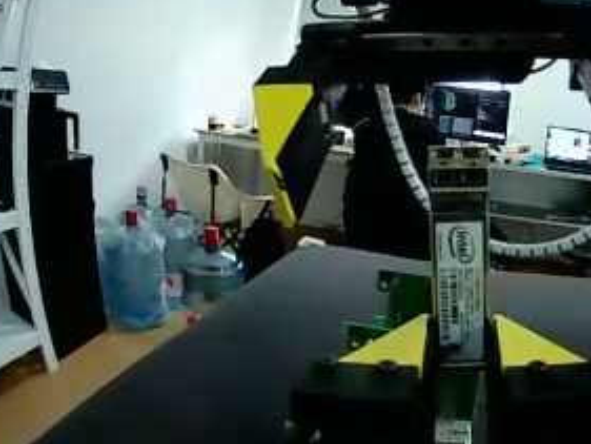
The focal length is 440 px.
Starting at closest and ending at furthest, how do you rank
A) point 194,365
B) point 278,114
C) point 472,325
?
1. point 472,325
2. point 278,114
3. point 194,365

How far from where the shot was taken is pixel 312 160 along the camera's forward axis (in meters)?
0.144

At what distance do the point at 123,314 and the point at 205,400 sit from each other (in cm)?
162.5

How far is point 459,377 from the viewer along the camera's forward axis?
0.604ft

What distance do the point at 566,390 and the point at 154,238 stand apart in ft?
6.186

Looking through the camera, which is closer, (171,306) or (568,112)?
(171,306)

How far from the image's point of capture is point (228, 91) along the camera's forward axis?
3.044m

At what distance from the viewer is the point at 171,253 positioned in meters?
1.934

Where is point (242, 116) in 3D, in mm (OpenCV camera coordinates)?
(-419, -760, 3275)

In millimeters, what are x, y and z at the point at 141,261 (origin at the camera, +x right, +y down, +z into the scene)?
(-652, 178, 1772)

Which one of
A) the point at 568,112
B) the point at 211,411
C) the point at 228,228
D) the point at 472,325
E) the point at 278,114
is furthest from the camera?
the point at 568,112

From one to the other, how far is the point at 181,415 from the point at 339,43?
12.09 inches

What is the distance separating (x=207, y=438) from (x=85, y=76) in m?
2.040

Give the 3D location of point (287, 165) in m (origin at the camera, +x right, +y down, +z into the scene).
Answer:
(-0.003, -0.016, 0.125)

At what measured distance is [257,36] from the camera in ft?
10.502

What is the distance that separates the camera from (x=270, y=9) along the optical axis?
3.255 metres

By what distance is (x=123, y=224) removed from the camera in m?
1.872

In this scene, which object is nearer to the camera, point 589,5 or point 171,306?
point 589,5

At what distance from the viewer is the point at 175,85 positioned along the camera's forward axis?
2539mm

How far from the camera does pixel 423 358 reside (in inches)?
3.70

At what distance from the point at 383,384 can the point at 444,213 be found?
0.053 metres

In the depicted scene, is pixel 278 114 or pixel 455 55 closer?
pixel 278 114

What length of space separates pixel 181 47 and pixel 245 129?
73.2 centimetres
